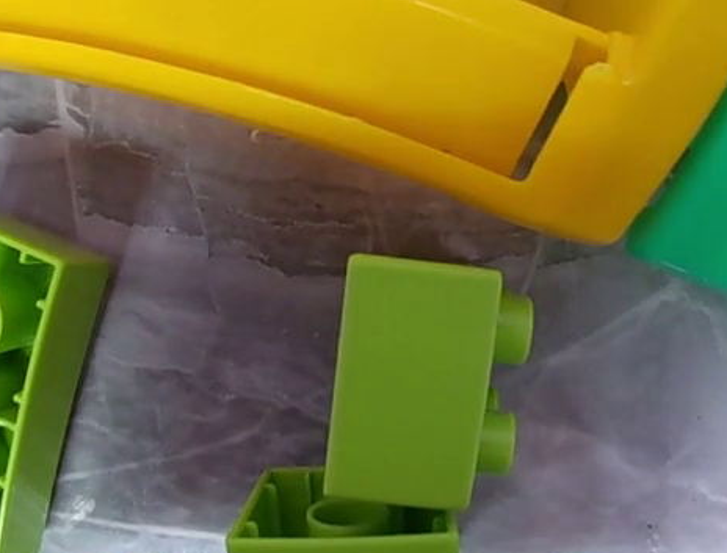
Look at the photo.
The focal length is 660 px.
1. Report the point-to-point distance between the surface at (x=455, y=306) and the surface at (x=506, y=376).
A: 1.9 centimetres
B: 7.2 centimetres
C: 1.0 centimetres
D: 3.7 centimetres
D
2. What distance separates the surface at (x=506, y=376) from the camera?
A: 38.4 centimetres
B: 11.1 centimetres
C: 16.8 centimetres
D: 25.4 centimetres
B
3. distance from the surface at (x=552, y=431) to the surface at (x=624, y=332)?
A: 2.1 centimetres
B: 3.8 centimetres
A
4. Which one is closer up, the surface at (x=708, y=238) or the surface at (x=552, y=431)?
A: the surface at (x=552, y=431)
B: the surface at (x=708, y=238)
B
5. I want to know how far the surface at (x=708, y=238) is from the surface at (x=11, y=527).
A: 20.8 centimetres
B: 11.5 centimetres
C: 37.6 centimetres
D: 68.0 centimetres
B
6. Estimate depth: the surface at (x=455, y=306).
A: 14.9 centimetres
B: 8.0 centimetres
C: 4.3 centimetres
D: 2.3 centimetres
B
